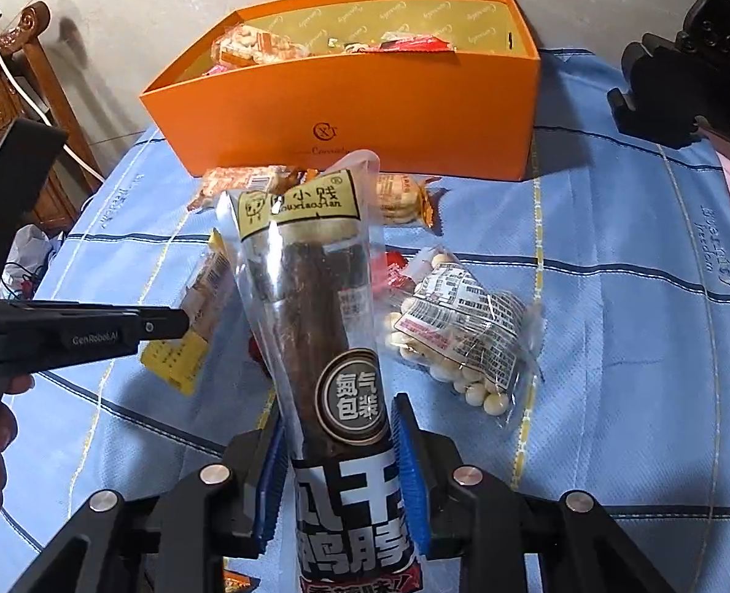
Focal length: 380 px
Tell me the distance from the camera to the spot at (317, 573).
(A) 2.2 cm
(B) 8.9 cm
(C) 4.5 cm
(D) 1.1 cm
B
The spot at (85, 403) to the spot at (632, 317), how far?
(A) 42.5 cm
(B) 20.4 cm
A
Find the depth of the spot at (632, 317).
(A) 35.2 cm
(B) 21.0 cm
B
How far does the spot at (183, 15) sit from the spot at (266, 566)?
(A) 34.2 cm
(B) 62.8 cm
B
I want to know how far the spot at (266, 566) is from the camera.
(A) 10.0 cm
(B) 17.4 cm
B
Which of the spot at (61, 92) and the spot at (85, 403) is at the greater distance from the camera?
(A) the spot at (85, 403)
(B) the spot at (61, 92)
B
